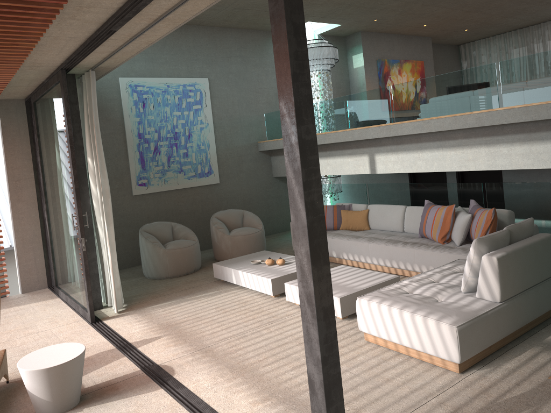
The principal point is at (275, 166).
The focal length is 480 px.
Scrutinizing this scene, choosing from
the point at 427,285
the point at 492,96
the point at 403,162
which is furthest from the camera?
the point at 403,162

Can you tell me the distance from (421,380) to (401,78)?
9.39m

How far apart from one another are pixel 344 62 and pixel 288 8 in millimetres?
9415

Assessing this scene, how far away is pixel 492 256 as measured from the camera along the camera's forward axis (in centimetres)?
372

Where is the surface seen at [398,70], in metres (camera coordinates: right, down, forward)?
(3.05, -2.37, 11.73)

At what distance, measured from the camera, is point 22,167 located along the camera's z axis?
7.31m

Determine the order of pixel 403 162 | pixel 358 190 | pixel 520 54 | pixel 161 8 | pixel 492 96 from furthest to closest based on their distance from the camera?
pixel 520 54 → pixel 358 190 → pixel 403 162 → pixel 492 96 → pixel 161 8

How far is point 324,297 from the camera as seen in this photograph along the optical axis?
92.4 inches

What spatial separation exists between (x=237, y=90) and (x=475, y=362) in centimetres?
715

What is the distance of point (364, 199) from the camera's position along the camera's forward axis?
870cm

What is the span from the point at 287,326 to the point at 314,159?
2877mm

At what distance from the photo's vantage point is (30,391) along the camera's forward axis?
346 cm

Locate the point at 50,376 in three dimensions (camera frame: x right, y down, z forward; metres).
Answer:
(-1.62, 1.51, 3.41)

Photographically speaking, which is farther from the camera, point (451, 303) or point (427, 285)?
point (427, 285)

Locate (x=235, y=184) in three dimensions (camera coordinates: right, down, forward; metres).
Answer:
(-0.79, 0.35, 9.52)

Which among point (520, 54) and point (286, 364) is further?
point (520, 54)

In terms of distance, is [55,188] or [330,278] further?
[55,188]

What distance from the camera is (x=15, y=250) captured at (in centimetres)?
734

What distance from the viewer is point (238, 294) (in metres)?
5.95

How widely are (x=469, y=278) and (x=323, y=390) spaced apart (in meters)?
2.12

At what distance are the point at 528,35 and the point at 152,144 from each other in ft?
33.5

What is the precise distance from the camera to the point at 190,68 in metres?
9.03

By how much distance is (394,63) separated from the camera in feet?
38.2
